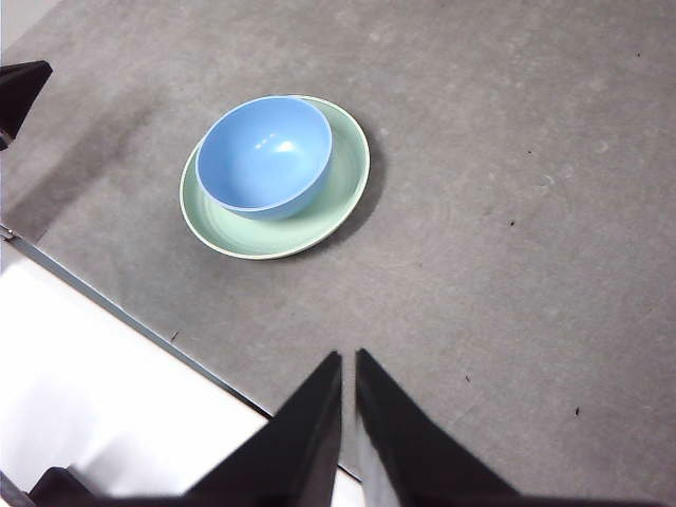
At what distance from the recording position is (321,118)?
18.05 inches

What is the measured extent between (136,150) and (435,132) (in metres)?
0.348

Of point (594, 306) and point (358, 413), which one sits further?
point (594, 306)

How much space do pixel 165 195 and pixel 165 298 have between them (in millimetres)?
125

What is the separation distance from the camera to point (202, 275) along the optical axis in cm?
47.3

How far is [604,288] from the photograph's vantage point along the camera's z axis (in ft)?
1.293

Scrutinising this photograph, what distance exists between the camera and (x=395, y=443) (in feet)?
0.258

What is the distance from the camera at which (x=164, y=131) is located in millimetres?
572

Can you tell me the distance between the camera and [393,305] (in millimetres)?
421

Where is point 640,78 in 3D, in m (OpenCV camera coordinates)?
(0.295, -0.174, 0.479)

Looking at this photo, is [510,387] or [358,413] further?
[510,387]

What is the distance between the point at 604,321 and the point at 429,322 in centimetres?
13.8

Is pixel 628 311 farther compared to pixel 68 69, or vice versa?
pixel 68 69

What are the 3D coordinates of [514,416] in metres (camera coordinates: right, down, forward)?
(0.128, 0.125, 0.364)

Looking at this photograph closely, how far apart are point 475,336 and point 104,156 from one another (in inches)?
18.52

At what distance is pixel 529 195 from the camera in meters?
0.444

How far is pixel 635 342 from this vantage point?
0.371 metres

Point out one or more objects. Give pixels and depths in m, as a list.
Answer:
- desk [507, 211]: 0.441 m
- plate [343, 185]: 0.480 m
- bowl [265, 153]: 0.505 m
